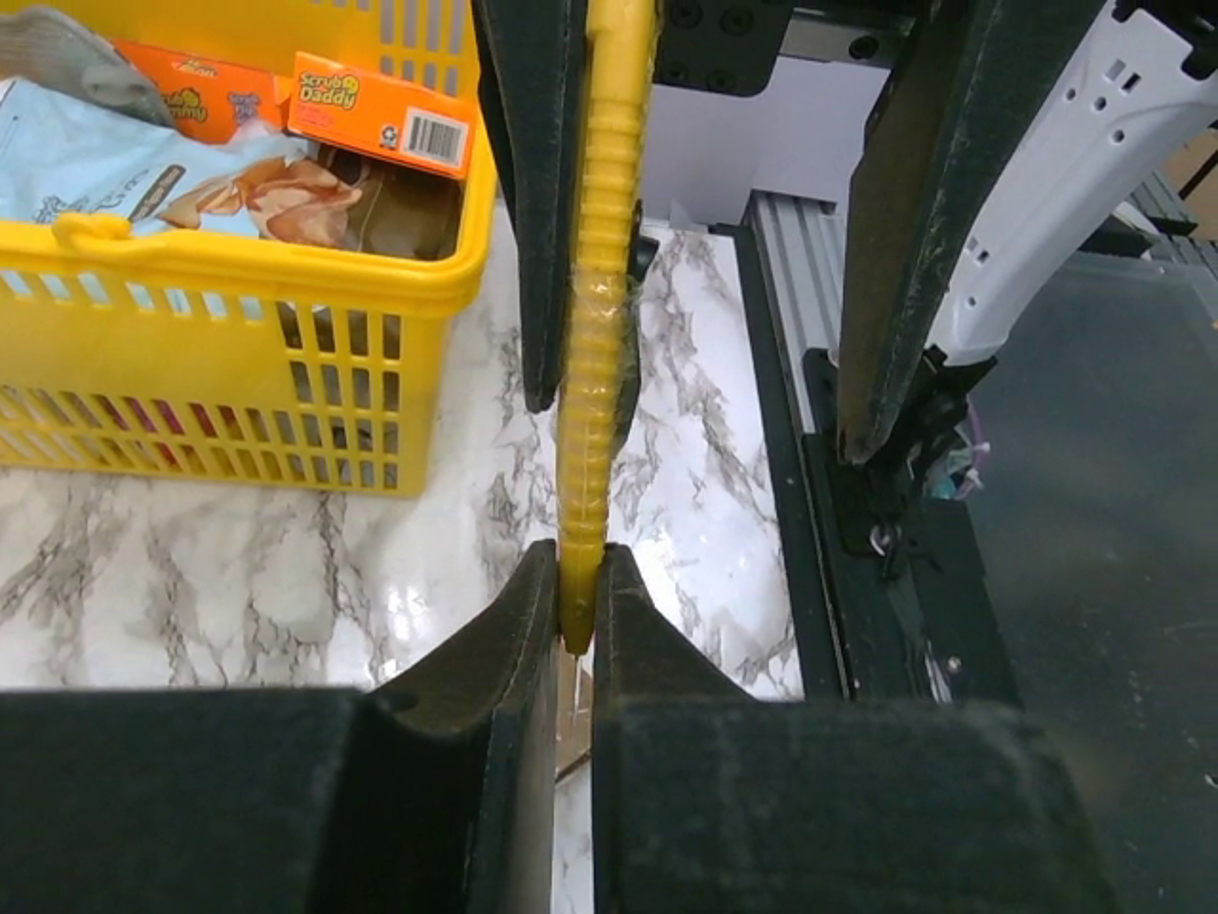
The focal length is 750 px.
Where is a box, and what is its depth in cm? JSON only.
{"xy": [377, 115], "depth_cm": 42.7}
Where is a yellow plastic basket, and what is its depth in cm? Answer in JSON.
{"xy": [297, 372], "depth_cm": 38.1}
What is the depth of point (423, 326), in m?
0.34
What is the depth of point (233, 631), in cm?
44.6
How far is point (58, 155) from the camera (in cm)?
43.6
